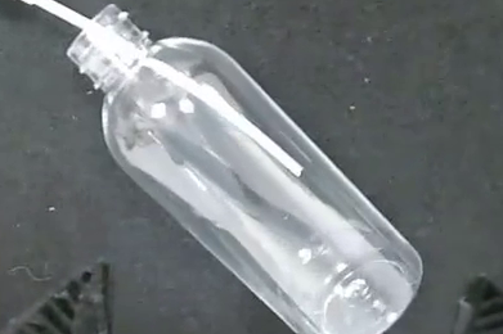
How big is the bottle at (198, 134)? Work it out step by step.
True span ≈ 14.0 cm
Endpoints: (88, 24), (390, 325)
Span in the image = sqrt((390 - 88)^2 + (325 - 24)^2) = 426 px
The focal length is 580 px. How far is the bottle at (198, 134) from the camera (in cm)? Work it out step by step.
Distance = focal length * true span / span in the image = 580 * 14.0 / 426 = 19.1 cm
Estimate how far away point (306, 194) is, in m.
0.182
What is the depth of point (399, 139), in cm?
17.4
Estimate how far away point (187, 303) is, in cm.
20.9
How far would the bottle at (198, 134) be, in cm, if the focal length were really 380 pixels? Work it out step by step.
Distance = focal length * true span / span in the image = 380 * 14.0 / 426 = 12.5 cm
